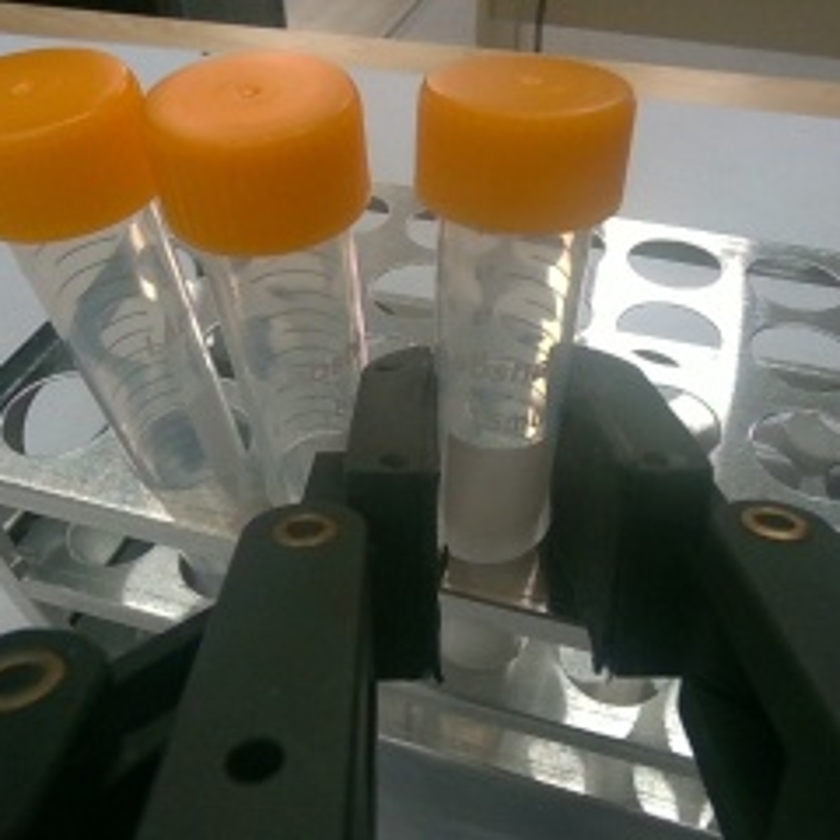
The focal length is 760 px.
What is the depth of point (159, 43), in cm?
47.5
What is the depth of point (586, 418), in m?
0.085
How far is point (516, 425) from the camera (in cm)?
8.6
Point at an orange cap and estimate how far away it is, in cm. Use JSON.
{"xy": [29, 120], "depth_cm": 7.0}
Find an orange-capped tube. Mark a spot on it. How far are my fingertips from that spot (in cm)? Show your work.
Where the fingertips would meet: pixel (500, 464), depth ≈ 11.2 cm
Orange-capped tube: pixel (257, 148), depth ≈ 6.4 cm
Ahead = object depth - fingertip depth = 6.4 - 11.2 = -4.8 cm
Right of the fingertips ≈ -2.4 cm
Down from the fingertips ≈ -3.0 cm
Straight-line distance = √(ahead² + right² + down²) = √((-4.8)² + (-2.4)² + (-3.0)²) = 6.1 cm
